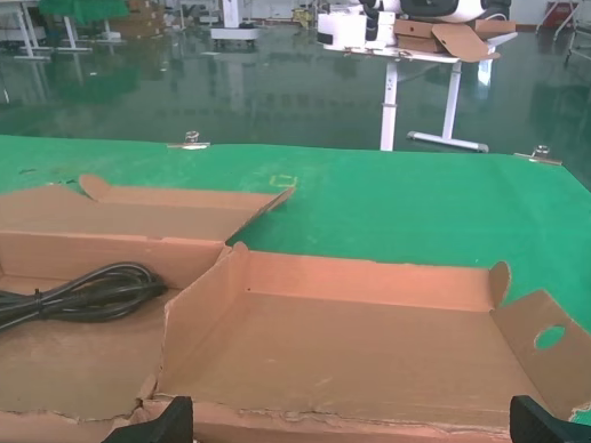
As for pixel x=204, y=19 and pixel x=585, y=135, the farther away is pixel x=204, y=19.
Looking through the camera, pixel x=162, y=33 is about 5.54 m away.
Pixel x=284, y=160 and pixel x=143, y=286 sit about 0.36 m from each other.
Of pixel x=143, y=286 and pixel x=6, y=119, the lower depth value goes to pixel x=143, y=286.
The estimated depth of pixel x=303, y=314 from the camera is 0.38 m.
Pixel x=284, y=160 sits 0.71 m from the camera.
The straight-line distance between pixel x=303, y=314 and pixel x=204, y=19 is 5.65 m.
